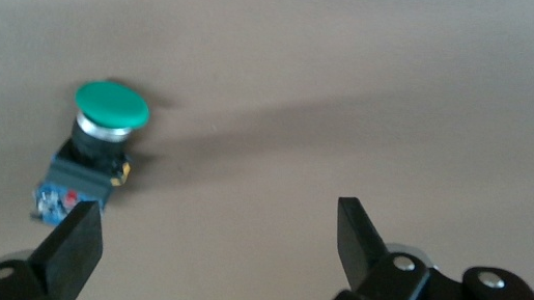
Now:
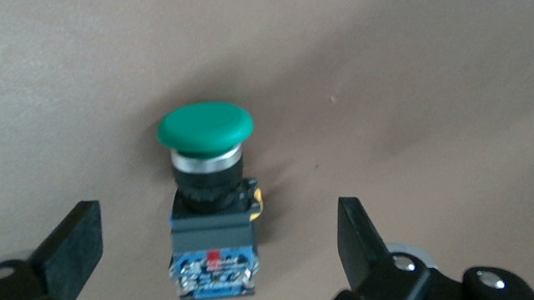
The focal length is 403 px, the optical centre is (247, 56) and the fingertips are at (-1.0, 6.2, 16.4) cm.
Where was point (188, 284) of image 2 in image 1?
[42, 209]
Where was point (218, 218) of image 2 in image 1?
[88, 171]
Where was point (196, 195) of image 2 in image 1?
[81, 148]
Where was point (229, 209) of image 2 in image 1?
[100, 169]
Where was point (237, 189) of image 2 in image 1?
[113, 158]
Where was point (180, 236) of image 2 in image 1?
[56, 171]
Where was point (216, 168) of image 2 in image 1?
[105, 138]
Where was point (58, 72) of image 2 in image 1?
[26, 9]
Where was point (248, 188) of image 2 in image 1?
[121, 161]
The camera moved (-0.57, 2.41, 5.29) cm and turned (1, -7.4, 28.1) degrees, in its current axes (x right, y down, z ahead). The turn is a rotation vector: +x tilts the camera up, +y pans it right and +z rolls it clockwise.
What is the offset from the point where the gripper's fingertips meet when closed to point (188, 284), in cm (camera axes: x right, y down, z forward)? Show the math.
In image 1: (42, 209)
Lens distortion: small, but the point shifts too little to triangulate reliably
Estimated depth ~ 16.9 cm
Right of the camera = (x - centre x) * depth / focal length = (188 - 247) * 16.9 / 403 = -2.5 cm
Down from the camera = (y - centre y) * depth / focal length = (284 - 56) * 16.9 / 403 = 9.6 cm
From the fingertips = (right, down, depth) - fingertips = (-2.5, 9.6, 16.9) - (-1.0, 6.2, 16.4) = (-1.5, 3.4, 0.5) cm
Between the fingers? no
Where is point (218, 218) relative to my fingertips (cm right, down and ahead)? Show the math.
In image 1: (88, 171)
Lens distortion: small
With the camera's turn undone = (88, 171) rotated by (-1, 7.4, -28.1) degrees = (214, 222)
Parallax in x = 214 - 218 = -4 px, too small to triangulate
Estimated depth ~ 16.4 cm
Right of the camera = (x - centre x) * depth / focal length = (218 - 247) * 16.4 / 403 = -1.2 cm
Down from the camera = (y - centre y) * depth / focal length = (218 - 56) * 16.4 / 403 = 6.6 cm
From the fingertips = (right, down, depth) - fingertips = (-1.2, 6.6, 16.4) - (-1.0, 6.2, 16.4) = (-0.2, 0.4, 0.0) cm
Between the fingers? yes
